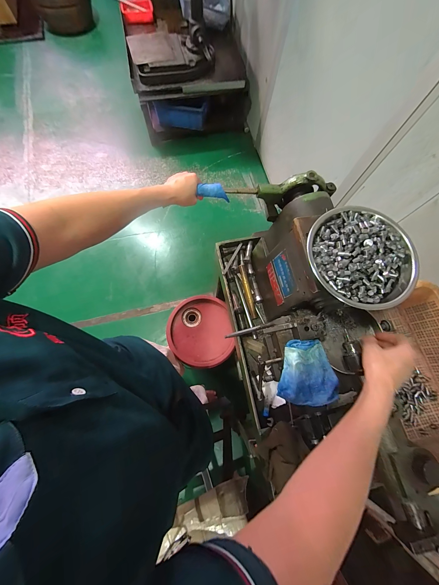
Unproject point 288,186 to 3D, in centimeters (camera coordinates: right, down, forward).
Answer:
(14.8, -22.9, 48.6)

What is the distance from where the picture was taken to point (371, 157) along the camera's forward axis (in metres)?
0.783

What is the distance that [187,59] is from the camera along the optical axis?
142.0cm

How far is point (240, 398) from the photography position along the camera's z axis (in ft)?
3.817

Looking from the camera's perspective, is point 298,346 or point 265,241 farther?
point 265,241

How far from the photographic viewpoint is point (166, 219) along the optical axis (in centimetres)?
149.0

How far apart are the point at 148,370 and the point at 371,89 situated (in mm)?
1523

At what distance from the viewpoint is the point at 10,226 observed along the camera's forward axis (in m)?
0.235

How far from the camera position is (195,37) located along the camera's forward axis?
1327mm

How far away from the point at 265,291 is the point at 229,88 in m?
1.460

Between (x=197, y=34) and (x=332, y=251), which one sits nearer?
(x=332, y=251)

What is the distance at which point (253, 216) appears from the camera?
1.519 m

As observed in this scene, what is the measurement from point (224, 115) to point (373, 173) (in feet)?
3.926

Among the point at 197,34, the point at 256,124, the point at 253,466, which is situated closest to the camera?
the point at 253,466

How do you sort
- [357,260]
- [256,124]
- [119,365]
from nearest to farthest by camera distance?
[119,365] → [357,260] → [256,124]

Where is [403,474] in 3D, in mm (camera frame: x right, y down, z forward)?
(289, 287, 352)

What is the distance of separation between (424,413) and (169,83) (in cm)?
200.4

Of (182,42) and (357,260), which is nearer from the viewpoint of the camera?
(357,260)

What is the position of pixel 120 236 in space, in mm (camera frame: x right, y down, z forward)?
(-644, -364, 1457)

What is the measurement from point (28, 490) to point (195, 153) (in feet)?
6.382

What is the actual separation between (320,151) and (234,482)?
159.1 centimetres

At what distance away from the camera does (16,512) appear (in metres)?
0.106

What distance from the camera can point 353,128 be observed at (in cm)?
117.3
